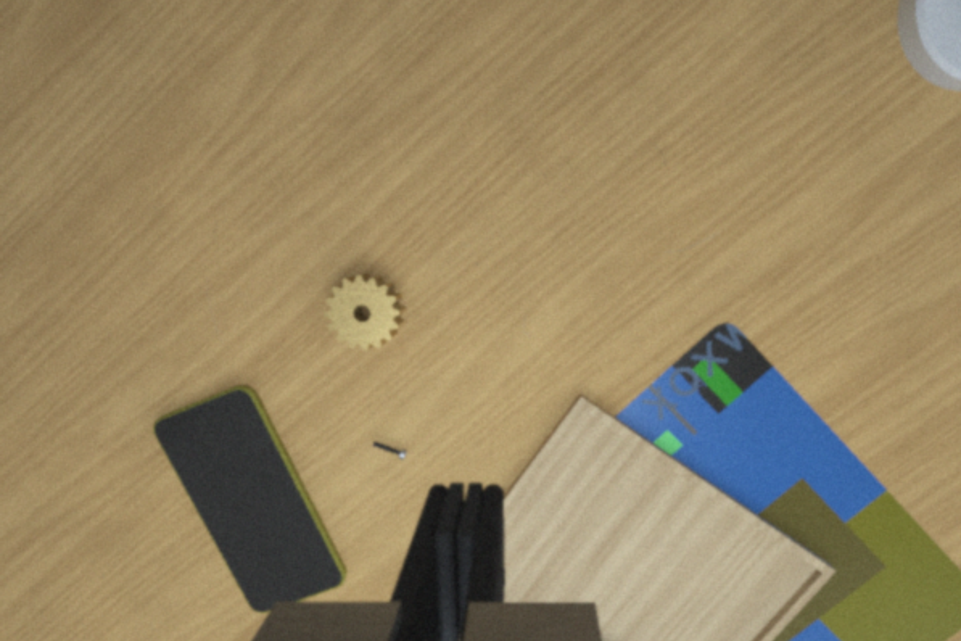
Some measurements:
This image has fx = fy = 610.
I need to move sideways to line up with the phone at x=250, y=498, and the move is 18 centimeters left.
I need to move sideways to line up with the gear at x=354, y=316, and the move is 10 centimeters left.
I need to move sideways to line up with the tray at x=644, y=572, and the move is 9 centimeters right.
I need to move sideways to line up with the bolt at x=391, y=450, and the move is 8 centimeters left.
I need to move sideways to line up with the point at x=958, y=131, and the move is 27 centimeters right.
I need to move sideways to line up with the point at x=779, y=5, and the move is 16 centimeters right.
The gripper, to aim squarely at the tray at x=644, y=572, must move in the image down.
